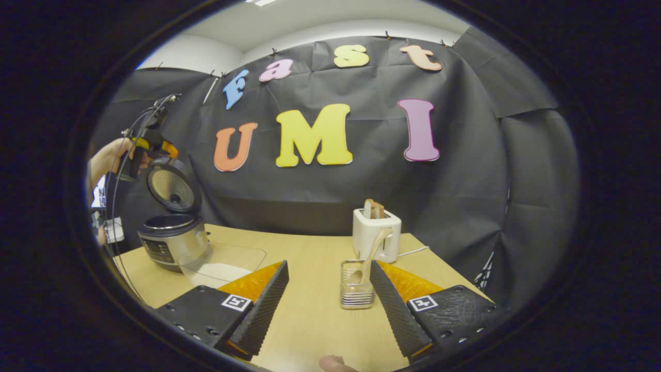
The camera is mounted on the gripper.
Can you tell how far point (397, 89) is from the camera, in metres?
0.575 m
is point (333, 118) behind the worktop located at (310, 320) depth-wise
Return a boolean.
true
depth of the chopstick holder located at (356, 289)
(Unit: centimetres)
26.3 cm
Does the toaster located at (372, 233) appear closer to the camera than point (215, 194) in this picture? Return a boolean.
true
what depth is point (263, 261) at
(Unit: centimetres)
50.8 cm
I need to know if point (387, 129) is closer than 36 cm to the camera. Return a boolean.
false
